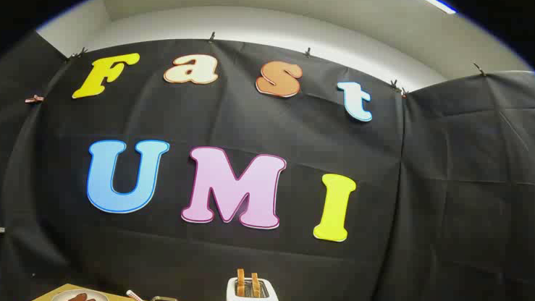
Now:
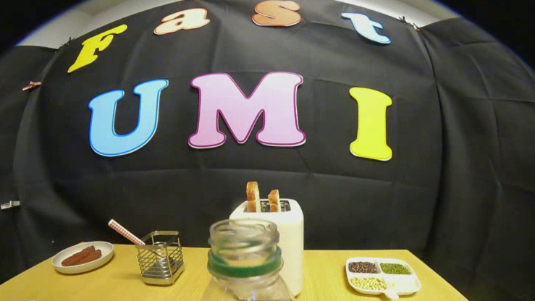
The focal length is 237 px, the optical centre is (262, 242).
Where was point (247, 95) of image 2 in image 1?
[237, 176]
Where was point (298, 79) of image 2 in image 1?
[282, 164]
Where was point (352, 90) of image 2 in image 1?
[324, 177]
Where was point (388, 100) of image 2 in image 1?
[353, 186]
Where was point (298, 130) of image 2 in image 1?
[274, 215]
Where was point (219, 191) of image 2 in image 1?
[202, 261]
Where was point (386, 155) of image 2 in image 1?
[342, 237]
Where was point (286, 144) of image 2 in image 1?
[262, 227]
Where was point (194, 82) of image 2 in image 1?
[193, 153]
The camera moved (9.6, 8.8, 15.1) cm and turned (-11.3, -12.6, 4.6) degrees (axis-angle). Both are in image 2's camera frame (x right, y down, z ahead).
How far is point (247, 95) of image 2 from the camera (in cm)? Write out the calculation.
In image 1: (237, 176)
Lens distortion: too large to triangulate
Depth ≈ 55.8 cm
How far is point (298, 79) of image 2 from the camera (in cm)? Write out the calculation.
In image 1: (282, 164)
Lens distortion: too large to triangulate
Depth ≈ 53.8 cm
